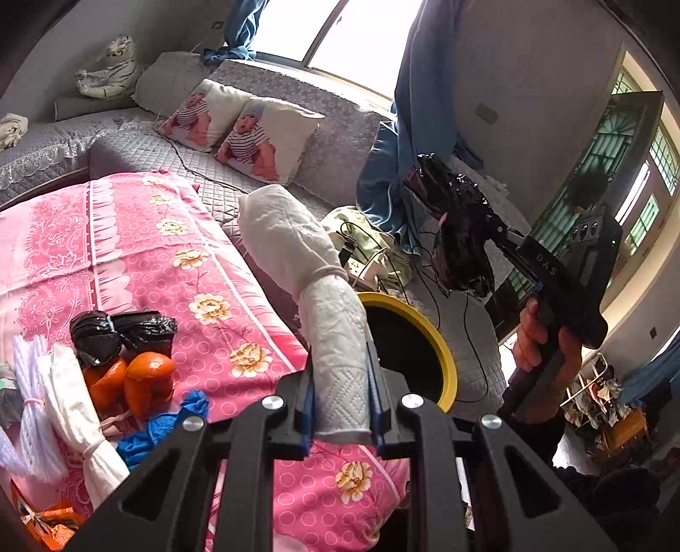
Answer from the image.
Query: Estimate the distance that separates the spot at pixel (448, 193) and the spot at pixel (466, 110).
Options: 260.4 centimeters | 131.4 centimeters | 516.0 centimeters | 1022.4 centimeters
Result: 131.4 centimeters
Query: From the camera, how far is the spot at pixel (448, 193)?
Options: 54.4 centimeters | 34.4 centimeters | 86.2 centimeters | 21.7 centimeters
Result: 21.7 centimeters
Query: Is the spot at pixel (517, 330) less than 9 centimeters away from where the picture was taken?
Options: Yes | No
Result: No
